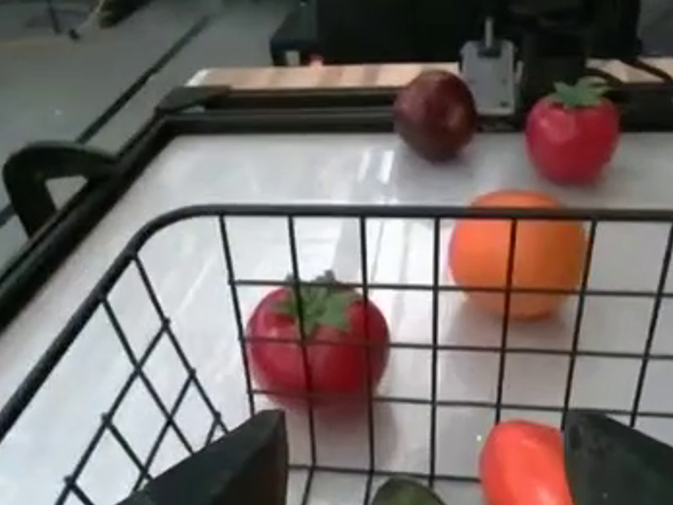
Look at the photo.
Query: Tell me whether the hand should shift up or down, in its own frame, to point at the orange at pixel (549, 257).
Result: You'd move down.
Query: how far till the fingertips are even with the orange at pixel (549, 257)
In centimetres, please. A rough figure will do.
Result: Around 23 centimetres forward.
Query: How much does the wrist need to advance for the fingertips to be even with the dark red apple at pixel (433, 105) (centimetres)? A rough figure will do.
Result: About 43 centimetres along the axis.
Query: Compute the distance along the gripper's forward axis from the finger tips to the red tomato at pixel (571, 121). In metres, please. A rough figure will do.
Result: About 0.38 metres, forward only.
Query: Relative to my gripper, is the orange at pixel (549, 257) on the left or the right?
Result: From what I can see, right.
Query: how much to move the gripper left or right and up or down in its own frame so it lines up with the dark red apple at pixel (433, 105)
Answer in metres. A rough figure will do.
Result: Shift 0.04 metres right and 0.05 metres up.
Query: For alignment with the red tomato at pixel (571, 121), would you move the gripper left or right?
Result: Right for the red tomato at pixel (571, 121).
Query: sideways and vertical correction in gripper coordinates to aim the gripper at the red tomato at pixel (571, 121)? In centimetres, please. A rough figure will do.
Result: Go 13 centimetres right and 4 centimetres up.
